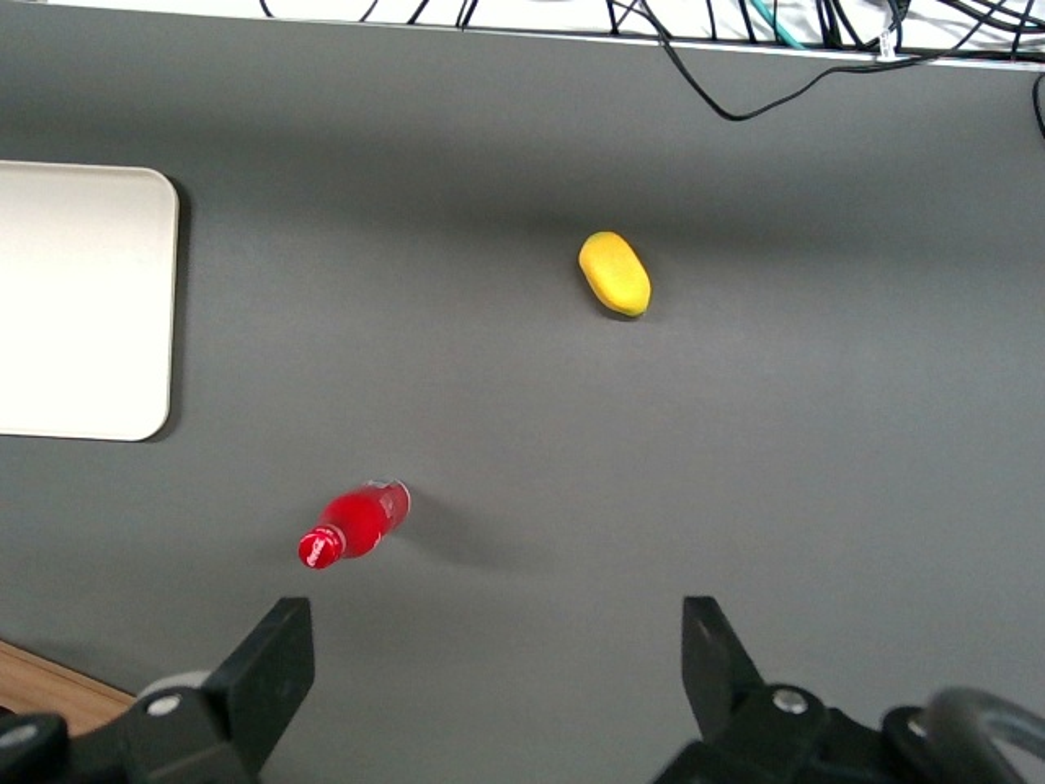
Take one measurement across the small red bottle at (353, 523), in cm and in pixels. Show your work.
Real size ≈ 5.5 cm
Edge pixels: (339, 496), (368, 553)
Apparent size = sqrt((368 - 339)^2 + (553 - 496)^2) = 64 px
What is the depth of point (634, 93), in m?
0.624
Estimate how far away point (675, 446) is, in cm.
63.2
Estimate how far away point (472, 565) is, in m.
0.642
